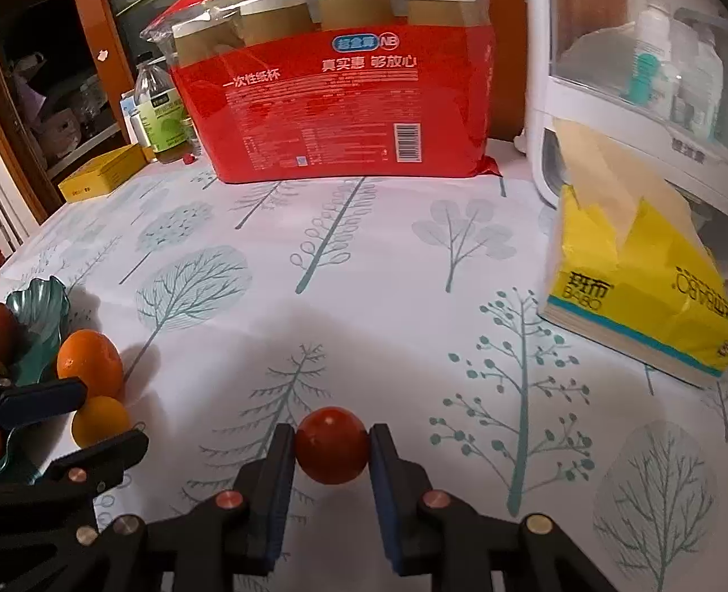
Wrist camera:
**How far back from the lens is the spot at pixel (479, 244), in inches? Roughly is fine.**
~9 inches

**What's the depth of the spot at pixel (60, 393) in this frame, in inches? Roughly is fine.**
~4 inches

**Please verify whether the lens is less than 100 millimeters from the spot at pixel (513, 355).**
no

